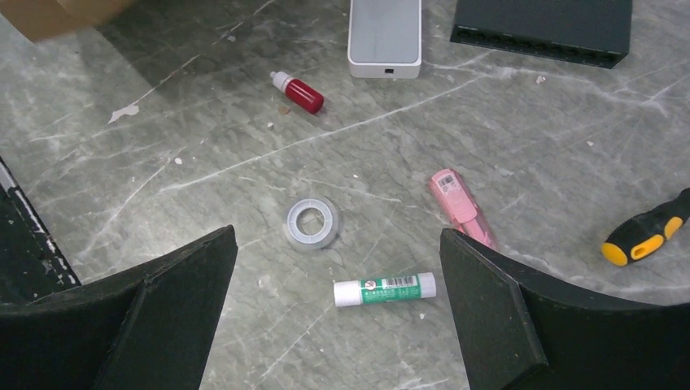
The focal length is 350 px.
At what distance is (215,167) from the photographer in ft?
1.101

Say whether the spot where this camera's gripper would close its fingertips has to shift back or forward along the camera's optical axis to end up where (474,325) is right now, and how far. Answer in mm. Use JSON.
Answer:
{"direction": "back", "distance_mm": 40}

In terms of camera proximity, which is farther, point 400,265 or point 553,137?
point 553,137

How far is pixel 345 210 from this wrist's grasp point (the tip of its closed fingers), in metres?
0.170

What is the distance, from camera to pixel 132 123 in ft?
1.155

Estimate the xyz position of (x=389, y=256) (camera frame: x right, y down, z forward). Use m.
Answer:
(0.033, 0.055, 0.307)

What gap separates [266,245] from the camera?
1.032 feet

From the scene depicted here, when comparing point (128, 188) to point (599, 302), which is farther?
point (128, 188)

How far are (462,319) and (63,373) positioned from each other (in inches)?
4.20

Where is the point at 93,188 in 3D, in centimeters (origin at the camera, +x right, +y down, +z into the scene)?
(-24.9, -0.4, 33.7)

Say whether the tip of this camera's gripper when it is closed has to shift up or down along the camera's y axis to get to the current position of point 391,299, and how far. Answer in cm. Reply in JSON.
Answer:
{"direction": "down", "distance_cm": 6.6}

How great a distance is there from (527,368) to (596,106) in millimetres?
343

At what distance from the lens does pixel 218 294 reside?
0.431 feet

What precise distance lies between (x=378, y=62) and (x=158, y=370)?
11.92 inches

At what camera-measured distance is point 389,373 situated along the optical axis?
0.932 ft

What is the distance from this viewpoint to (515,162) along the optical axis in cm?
32.2

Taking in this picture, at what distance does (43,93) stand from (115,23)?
0.347 feet

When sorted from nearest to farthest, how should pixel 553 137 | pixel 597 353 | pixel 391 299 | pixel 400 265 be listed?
pixel 597 353 < pixel 391 299 < pixel 400 265 < pixel 553 137

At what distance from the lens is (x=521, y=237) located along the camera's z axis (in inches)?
12.02

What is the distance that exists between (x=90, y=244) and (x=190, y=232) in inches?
3.75

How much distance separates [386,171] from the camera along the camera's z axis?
0.326 meters

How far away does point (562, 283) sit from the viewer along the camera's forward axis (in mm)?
83

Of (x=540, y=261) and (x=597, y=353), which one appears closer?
(x=597, y=353)

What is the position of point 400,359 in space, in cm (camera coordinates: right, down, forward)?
(4.0, 13.5, 28.6)

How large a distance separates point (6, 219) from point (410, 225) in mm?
380

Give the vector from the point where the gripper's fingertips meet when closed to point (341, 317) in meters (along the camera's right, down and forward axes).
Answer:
(-0.003, 0.086, 0.147)

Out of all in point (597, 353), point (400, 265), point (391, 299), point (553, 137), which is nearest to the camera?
point (597, 353)
